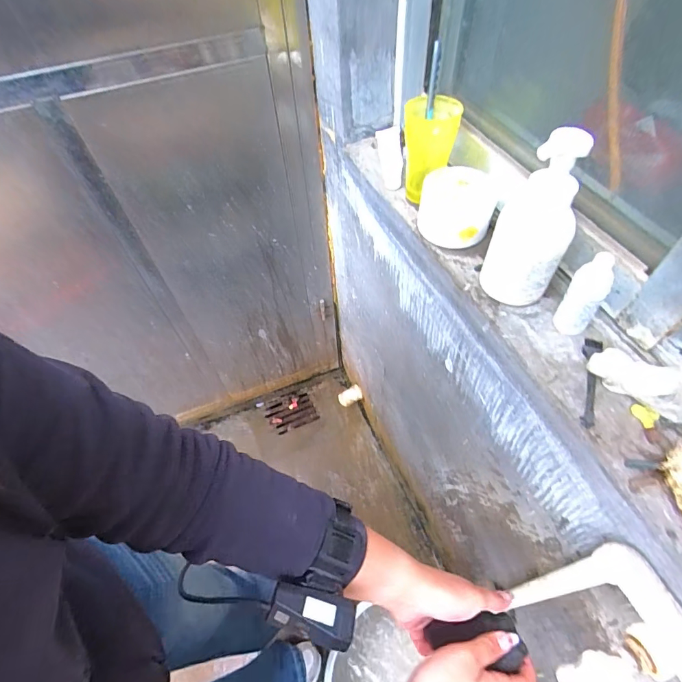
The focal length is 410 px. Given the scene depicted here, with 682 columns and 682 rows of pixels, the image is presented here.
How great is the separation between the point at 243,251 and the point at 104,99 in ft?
1.316

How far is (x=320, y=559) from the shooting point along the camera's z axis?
1.167ft

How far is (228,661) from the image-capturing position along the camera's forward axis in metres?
0.894

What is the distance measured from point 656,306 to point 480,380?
0.234 metres

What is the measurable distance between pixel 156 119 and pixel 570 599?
99.3 cm

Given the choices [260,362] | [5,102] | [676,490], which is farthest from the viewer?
[260,362]

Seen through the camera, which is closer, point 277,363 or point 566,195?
point 566,195

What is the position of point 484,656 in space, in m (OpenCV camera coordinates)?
(0.134, 0.296, 0.384)

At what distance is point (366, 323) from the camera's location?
1.084 metres

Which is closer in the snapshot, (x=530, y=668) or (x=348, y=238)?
(x=530, y=668)

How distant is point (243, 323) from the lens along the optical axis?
117.2cm

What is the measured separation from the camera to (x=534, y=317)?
0.507 meters

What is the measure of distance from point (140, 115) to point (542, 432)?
79.9 cm

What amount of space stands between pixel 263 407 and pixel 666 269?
4.561 feet

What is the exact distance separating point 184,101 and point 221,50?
10.6cm

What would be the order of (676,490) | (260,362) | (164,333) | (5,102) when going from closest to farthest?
(676,490)
(5,102)
(164,333)
(260,362)

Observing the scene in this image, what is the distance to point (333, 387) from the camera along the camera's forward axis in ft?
5.342

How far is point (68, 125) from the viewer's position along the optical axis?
0.663 meters

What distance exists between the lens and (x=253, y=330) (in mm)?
1205

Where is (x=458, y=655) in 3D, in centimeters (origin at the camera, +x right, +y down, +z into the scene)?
(10.8, 28.9, 37.5)

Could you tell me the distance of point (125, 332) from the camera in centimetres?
106.2

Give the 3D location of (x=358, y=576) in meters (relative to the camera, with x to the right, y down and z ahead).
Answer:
(0.016, 0.216, 0.374)

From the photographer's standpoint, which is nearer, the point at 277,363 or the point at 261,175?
the point at 261,175
